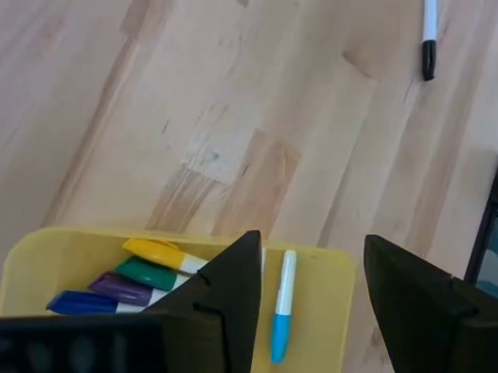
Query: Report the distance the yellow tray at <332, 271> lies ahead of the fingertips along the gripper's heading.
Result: About 0.107 m, forward only.
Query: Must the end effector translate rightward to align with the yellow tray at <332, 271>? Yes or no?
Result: yes
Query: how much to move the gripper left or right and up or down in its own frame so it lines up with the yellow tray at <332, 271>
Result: It's 0.022 m to the right and 0.081 m down in the gripper's frame.
